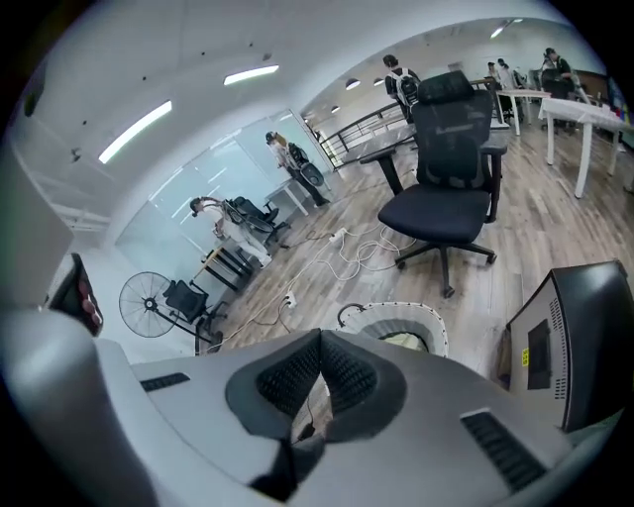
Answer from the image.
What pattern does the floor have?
Wood-plank grain
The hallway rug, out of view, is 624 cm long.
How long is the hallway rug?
The hallway rug is 624 cm long.
How much depth separates the basket at column 393, row 312 from the black office chair at column 448, row 183, in m?
0.17
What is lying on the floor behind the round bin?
White cables and power strips
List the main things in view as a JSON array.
["office chairs", "people", "standing fan", "tables", "round bin", "cables", "ceiling lights", "gripper"]
